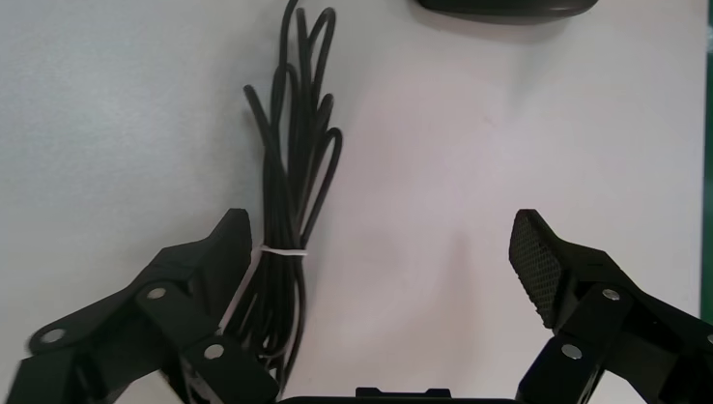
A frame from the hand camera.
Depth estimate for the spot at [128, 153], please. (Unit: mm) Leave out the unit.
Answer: 184
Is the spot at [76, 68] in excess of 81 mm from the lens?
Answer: yes
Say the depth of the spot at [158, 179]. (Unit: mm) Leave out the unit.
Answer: 188
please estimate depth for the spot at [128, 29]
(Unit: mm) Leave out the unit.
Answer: 182
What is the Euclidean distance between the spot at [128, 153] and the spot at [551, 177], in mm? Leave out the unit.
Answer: 235
